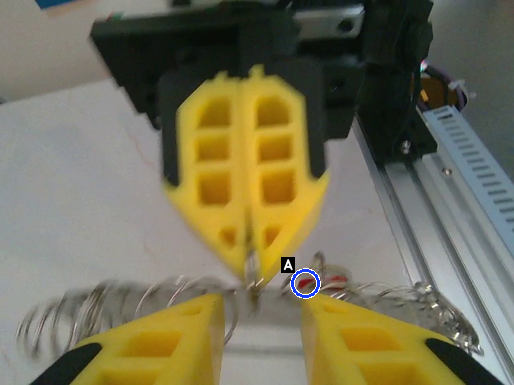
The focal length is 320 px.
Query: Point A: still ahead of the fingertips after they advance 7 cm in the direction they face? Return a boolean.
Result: true
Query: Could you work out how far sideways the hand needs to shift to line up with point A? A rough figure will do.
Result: right: 4 cm
